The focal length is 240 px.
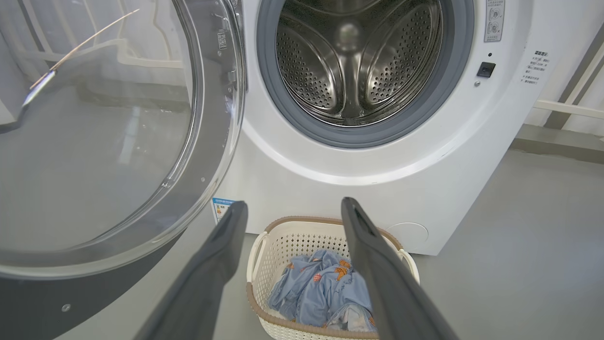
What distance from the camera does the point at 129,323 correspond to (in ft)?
1.435

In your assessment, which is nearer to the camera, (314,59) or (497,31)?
(497,31)

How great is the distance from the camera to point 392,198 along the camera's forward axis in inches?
19.14

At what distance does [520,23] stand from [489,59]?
0.054 meters

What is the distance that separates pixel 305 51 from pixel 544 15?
0.422 metres

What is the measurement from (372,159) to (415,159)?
0.077m

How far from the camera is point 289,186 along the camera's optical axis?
49.3 cm

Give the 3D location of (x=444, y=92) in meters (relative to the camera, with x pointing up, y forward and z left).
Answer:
(0.121, 0.370, -0.224)

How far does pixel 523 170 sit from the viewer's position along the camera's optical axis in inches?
38.03

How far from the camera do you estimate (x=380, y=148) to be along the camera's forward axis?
441 millimetres

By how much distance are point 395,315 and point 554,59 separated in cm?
45.7

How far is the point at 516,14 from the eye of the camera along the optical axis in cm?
29.4

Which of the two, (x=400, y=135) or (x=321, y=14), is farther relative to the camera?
(x=321, y=14)

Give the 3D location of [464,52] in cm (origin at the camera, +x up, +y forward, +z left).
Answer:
(16.9, 33.2, -23.4)

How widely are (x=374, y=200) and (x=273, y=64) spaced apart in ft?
1.066

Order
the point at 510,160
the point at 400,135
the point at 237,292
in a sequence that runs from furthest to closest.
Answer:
the point at 510,160, the point at 237,292, the point at 400,135

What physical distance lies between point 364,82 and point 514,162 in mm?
869

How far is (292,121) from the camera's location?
420mm

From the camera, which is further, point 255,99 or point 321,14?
point 321,14

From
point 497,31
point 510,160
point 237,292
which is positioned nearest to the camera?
point 497,31

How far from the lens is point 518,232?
2.231 feet

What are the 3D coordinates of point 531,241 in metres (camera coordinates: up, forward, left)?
(-0.204, 0.654, -0.652)

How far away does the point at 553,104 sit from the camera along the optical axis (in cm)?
108.6
